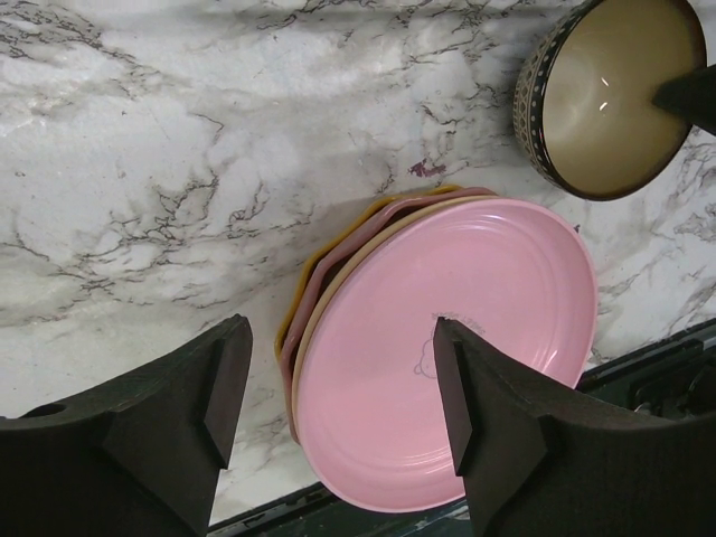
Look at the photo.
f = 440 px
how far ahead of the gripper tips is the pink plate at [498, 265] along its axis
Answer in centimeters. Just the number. 8.6
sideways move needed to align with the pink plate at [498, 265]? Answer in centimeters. right: 8.6
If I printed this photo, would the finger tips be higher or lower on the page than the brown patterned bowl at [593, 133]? lower
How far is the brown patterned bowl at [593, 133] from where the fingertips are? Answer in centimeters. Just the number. 24.2
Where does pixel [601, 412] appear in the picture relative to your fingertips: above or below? below
